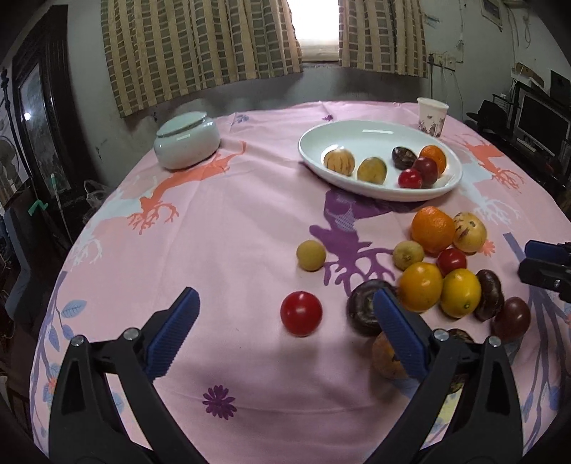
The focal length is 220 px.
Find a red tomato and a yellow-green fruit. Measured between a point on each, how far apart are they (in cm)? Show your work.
Red tomato: pixel (300, 311), depth ≈ 13.9 cm
Yellow-green fruit: pixel (310, 253), depth ≈ 18.4 cm
Offset in the image plane ≈ 3.6 cm
Depth offset = 18.4 - 13.9 = 4.5 cm
Distance = √(offset in the image plane² + depth offset²) = √(3.6² + 4.5²) = 5.8 cm
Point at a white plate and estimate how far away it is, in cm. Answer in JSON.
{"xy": [367, 139], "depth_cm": 36.3}
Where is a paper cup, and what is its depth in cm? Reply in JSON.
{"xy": [433, 111], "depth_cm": 31.9}
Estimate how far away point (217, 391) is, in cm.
11.8
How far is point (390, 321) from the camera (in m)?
0.086
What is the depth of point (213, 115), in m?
0.938
